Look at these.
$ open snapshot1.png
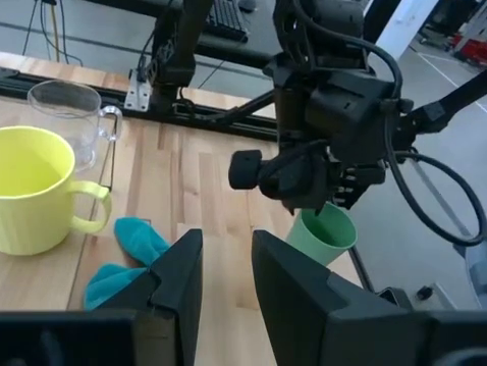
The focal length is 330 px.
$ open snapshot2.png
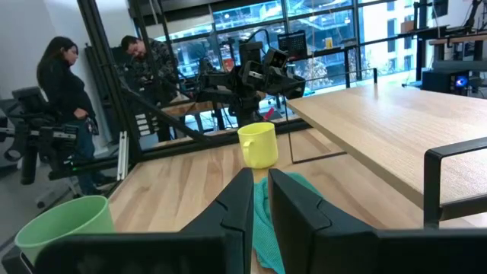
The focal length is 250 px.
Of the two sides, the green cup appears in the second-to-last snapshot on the right.
